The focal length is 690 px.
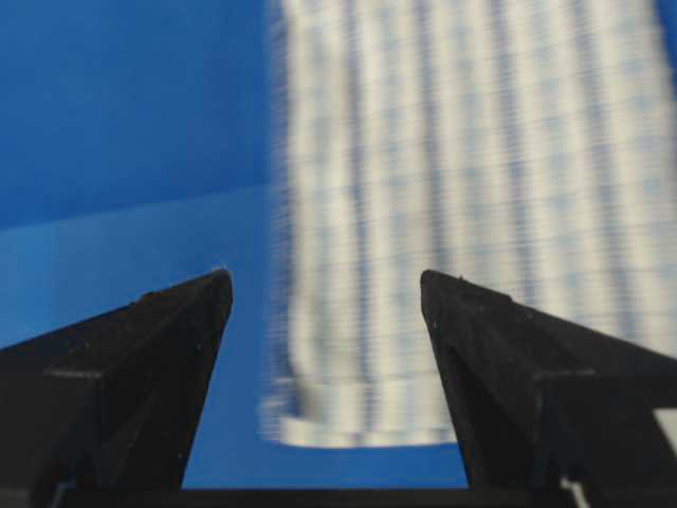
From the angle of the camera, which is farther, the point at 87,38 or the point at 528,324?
the point at 87,38

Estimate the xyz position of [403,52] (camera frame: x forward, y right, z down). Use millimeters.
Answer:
(236, 24, -73)

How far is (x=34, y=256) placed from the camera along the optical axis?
25.6 centimetres

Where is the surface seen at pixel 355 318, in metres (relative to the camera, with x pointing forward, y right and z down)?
(0.221, 0.007, 0.017)

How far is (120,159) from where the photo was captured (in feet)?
0.84

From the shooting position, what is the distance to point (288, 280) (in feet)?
0.75

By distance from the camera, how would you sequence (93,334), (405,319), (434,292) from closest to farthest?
1. (93,334)
2. (434,292)
3. (405,319)

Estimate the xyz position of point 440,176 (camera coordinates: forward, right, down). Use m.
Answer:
(0.224, 0.035, -0.029)

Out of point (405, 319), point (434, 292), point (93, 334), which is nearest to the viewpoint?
point (93, 334)

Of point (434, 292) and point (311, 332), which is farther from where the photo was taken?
point (311, 332)

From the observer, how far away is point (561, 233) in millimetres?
210

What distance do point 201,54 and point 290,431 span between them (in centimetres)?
14.2

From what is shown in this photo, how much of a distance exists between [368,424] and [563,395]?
0.449 feet

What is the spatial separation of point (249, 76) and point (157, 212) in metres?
0.06

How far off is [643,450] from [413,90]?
0.18 metres

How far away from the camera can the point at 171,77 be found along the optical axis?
259 mm

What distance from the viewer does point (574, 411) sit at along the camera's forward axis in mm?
78

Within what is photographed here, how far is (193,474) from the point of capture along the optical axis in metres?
0.22

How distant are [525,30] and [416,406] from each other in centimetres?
12.8

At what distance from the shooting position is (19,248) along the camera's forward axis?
0.849 ft

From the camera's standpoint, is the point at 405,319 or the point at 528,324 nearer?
the point at 528,324

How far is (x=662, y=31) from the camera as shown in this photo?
0.22 metres

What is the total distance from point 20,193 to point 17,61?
2.24 inches
